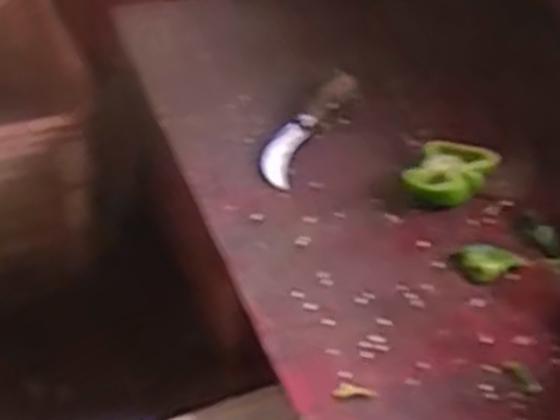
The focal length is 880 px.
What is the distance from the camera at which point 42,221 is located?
1.127 meters

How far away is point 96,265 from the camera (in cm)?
115.8

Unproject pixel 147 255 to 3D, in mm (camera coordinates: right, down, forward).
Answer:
(-178, 61, 1175)

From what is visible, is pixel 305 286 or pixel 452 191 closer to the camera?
pixel 305 286

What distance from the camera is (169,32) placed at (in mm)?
1053

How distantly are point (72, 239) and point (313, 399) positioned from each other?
596 millimetres

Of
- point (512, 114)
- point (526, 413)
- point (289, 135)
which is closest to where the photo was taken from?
point (526, 413)

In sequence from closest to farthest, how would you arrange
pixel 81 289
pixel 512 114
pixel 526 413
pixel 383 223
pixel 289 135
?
1. pixel 526 413
2. pixel 383 223
3. pixel 289 135
4. pixel 512 114
5. pixel 81 289

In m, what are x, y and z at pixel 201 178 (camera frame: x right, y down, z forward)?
(-0.073, -0.030, 0.810)

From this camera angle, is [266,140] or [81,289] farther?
[81,289]

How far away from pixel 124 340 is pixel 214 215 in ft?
1.413

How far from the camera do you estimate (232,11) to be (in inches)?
43.59

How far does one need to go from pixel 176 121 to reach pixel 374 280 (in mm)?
282

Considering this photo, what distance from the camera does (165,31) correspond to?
41.49 inches

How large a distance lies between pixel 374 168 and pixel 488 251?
14.2 centimetres

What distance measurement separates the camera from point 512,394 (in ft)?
2.206

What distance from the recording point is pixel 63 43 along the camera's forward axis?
4.748ft

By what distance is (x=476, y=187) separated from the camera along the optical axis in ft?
2.733

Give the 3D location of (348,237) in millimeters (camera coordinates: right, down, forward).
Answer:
(61, 24, 789)

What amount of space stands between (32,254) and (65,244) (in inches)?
1.73

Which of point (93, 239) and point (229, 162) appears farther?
point (93, 239)

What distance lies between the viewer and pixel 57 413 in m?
1.117

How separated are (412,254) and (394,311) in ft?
0.250
